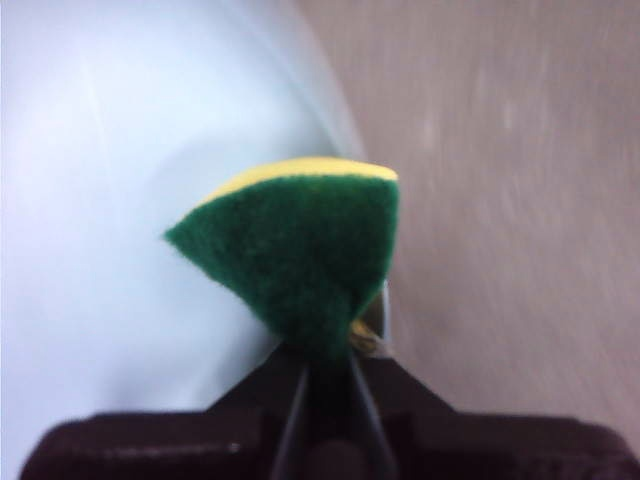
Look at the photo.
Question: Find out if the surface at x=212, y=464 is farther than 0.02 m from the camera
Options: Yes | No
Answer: Yes

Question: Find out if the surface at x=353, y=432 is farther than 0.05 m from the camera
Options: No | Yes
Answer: Yes

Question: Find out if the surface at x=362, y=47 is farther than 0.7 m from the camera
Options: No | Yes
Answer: No

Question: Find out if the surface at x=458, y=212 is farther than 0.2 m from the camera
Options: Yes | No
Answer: Yes

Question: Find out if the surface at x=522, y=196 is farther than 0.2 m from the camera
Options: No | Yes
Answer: Yes

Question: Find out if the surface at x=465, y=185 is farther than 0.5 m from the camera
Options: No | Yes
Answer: No

